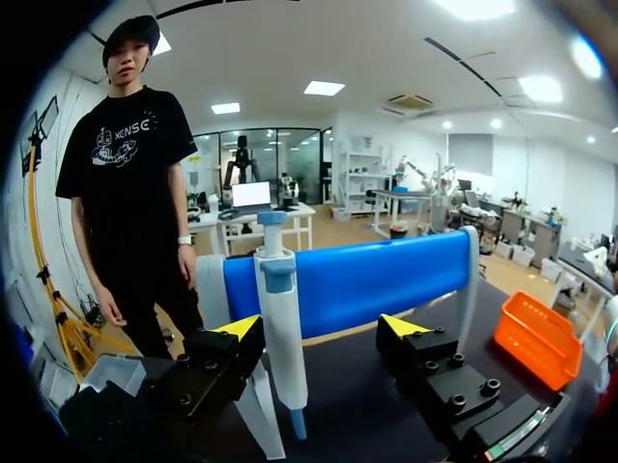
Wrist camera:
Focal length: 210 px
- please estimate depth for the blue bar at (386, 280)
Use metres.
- I'd say 0.166 m.
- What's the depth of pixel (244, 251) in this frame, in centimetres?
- The camera is 278.1 cm from pixel (244, 251).
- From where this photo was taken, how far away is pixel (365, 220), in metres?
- 4.284 m, roughly.
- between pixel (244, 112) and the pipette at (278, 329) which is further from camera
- I'd go with pixel (244, 112).
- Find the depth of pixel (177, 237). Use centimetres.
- Somewhere near 53.6 cm.
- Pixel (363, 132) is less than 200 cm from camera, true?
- no
